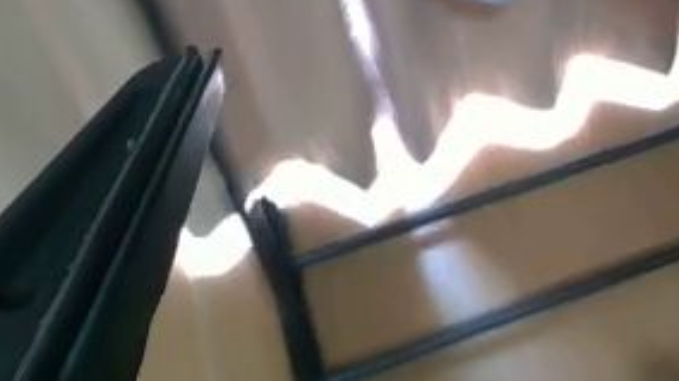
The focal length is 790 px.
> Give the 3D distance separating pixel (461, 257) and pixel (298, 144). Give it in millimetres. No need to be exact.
256
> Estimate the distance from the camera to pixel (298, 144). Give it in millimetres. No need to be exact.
1033
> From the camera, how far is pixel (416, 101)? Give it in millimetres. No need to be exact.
990
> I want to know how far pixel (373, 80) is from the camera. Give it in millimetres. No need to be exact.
954
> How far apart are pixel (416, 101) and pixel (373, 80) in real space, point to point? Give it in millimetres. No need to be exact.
70
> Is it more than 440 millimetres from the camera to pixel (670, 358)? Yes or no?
Yes.
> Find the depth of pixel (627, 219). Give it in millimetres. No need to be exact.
997
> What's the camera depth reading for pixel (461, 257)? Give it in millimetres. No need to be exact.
1019
